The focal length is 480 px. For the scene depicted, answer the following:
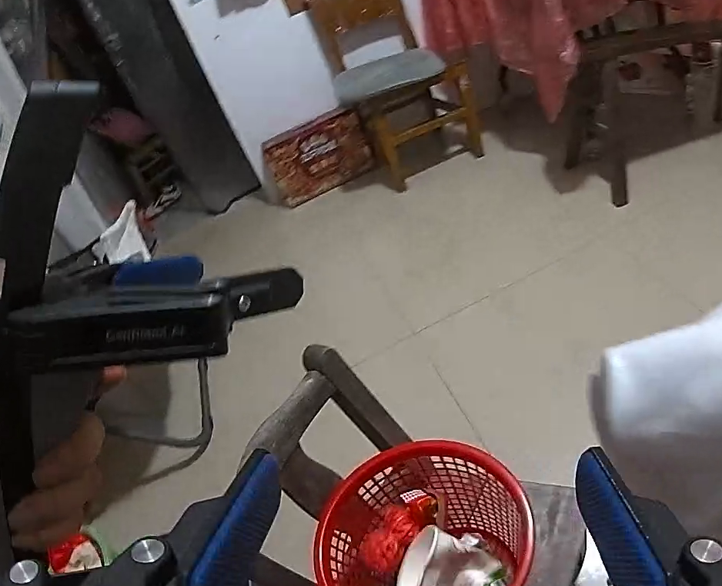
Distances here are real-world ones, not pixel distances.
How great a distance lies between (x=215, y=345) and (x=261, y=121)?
201.1cm

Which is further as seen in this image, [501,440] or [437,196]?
[437,196]

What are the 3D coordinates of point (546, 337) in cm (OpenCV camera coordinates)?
(42.0, 10.0, 101.4)

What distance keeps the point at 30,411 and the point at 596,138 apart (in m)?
1.673

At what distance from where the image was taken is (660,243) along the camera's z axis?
39.57 inches

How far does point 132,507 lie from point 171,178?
2.043 meters

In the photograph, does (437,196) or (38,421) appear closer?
(38,421)

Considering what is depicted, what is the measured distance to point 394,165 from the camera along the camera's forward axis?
5.751 feet

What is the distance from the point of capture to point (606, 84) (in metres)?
1.167

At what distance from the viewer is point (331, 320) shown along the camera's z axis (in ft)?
4.719

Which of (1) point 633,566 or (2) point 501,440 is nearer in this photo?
(1) point 633,566

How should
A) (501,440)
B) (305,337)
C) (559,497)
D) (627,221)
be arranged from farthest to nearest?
(305,337)
(627,221)
(501,440)
(559,497)

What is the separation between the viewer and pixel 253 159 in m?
2.073

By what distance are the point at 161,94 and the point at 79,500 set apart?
2157 millimetres

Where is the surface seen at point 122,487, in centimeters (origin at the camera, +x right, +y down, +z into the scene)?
(-80.6, 61.0, 131.6)

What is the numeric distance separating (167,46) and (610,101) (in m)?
1.754

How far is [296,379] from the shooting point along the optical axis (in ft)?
4.348

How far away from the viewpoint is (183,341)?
0.154 m

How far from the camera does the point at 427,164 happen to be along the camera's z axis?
180.6 cm

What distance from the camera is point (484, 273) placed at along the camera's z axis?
1.249 m

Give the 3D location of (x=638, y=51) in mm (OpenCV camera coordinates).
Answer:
(817, -776, 1136)

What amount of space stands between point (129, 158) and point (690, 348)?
2988mm

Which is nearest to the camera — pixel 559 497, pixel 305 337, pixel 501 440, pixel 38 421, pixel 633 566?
pixel 633 566
